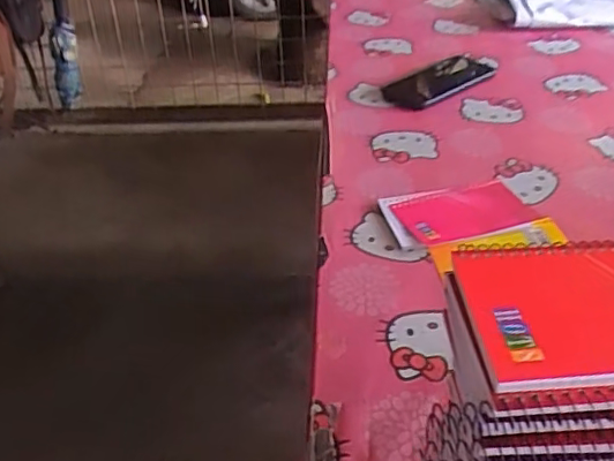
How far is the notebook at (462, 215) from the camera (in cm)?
64.0
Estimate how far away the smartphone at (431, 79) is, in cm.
88.2
